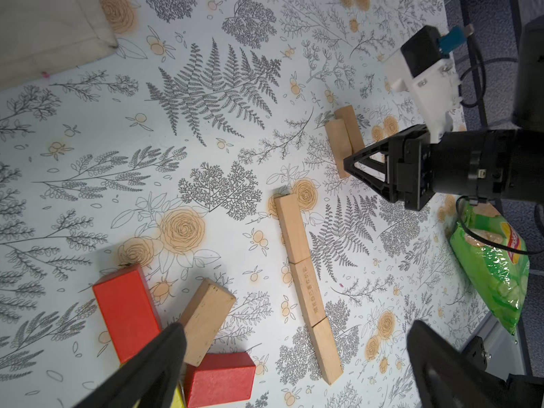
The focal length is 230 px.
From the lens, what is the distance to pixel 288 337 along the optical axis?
0.273 m

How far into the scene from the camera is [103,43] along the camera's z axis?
0.685 feet

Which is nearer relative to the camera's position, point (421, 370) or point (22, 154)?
point (421, 370)

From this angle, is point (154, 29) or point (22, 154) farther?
point (154, 29)

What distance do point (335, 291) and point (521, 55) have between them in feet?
0.913

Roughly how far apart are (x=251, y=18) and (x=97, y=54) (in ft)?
0.545

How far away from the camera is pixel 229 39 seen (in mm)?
263

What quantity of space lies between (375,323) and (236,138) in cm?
31.7

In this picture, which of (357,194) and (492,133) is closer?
(492,133)

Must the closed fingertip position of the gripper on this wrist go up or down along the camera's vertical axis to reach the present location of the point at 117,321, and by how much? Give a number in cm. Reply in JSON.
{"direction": "down", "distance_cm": 3.2}

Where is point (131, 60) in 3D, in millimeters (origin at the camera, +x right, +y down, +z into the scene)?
(-127, -123, 222)

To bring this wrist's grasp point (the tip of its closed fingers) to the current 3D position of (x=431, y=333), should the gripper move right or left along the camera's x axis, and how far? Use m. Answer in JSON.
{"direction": "right", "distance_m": 0.046}

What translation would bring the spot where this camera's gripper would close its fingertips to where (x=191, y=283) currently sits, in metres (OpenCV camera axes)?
(-0.086, 0.023, 0.137)

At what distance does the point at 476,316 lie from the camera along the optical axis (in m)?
0.468

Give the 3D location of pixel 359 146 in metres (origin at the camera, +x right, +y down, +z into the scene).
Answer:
(0.129, -0.079, 0.322)

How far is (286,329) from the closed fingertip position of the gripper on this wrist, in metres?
0.199

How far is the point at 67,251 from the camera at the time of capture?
196mm

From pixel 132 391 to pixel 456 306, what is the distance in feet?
1.869

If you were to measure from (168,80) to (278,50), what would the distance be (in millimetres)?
142

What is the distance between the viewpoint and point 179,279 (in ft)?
0.749

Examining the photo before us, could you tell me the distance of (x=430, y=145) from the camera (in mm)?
208

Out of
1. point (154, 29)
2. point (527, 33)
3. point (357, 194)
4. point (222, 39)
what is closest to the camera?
point (527, 33)

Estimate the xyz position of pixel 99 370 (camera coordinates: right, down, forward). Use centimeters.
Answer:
(-13.8, 12.6, 20.0)

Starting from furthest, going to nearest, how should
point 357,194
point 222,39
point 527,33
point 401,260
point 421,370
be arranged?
point 401,260 → point 357,194 → point 222,39 → point 527,33 → point 421,370

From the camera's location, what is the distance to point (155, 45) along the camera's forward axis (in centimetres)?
23.1

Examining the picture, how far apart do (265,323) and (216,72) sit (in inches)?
10.46

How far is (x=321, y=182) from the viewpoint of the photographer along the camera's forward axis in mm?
307
